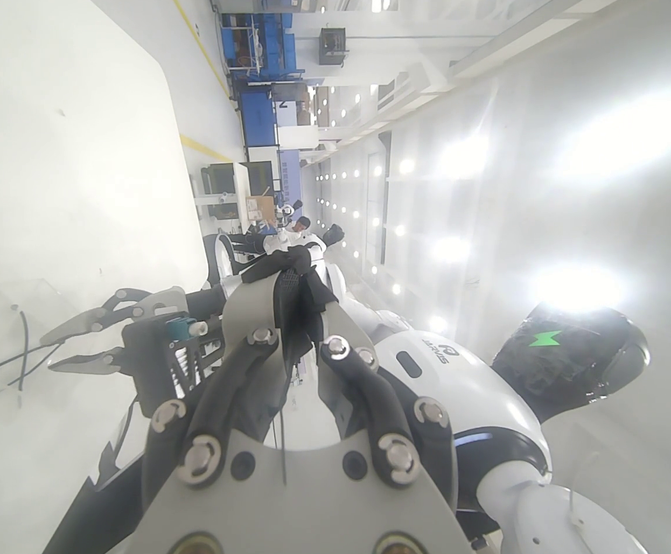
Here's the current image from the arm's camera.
depth of the spot at (355,78): 4.81 metres.
depth of the spot at (233,119): 4.83 metres.
depth of the spot at (349,41): 4.28 metres.
depth of the spot at (282,170): 5.83 metres.
depth of the spot at (362,275): 6.96 metres.
depth of the spot at (126,291): 0.22 metres.
